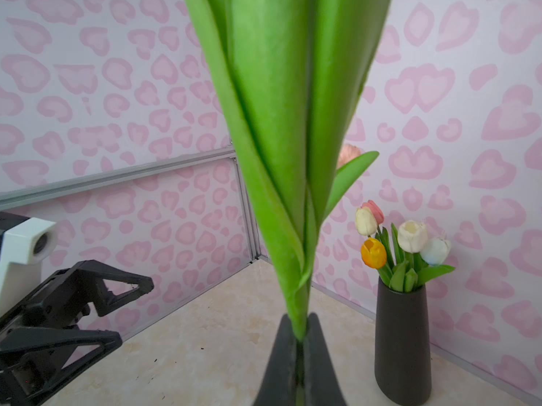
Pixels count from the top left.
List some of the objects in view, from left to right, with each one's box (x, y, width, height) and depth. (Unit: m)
white tulip: [355, 207, 23, 29], 0.394 m
orange tulip: [361, 238, 25, 31], 0.326 m
black vase: [374, 280, 57, 126], 0.404 m
white tulip: [397, 220, 31, 33], 0.318 m
white tulip: [420, 238, 31, 28], 0.351 m

